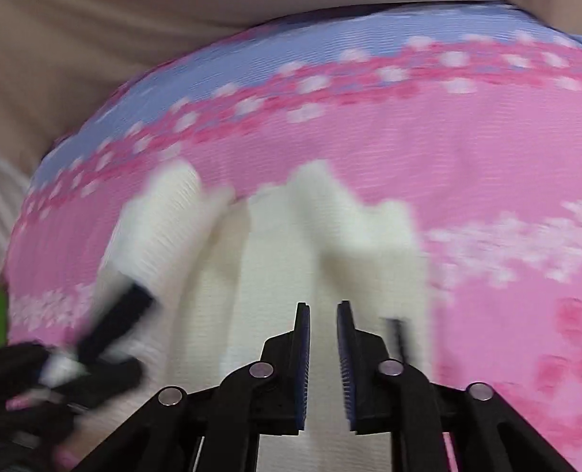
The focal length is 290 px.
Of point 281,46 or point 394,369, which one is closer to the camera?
point 394,369

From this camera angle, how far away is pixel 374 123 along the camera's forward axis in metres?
0.299

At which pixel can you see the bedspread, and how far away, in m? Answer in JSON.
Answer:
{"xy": [531, 182], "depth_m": 0.213}

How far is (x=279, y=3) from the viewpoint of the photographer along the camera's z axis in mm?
428

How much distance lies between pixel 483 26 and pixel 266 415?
0.567 m

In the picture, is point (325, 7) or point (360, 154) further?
point (325, 7)

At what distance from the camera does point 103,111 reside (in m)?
0.637

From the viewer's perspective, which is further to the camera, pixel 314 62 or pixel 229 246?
pixel 314 62

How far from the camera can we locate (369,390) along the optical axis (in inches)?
2.80

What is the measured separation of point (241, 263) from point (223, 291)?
25mm

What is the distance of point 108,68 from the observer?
0.553 meters

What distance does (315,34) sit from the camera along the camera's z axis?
1.368 ft

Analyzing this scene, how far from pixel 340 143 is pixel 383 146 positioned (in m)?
0.047

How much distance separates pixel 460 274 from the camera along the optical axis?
8.13 inches

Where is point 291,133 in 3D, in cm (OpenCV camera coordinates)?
(0.0, -11.9, 32.9)

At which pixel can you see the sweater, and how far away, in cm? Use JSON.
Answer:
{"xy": [280, 253], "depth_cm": 21.5}

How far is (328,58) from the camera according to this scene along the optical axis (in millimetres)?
378

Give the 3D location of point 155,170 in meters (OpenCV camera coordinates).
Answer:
(-0.195, -0.093, 0.386)

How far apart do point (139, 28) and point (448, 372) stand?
2.500ft

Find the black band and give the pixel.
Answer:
[120, 320]
